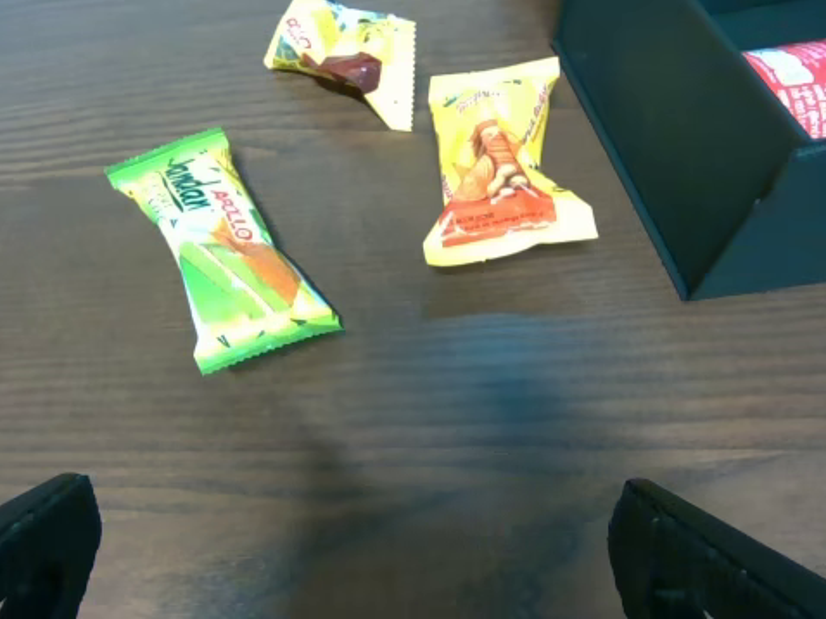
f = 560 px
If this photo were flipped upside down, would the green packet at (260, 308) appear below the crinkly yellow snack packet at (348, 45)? No
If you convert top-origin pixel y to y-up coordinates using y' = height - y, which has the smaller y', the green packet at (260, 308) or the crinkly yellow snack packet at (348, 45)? The green packet
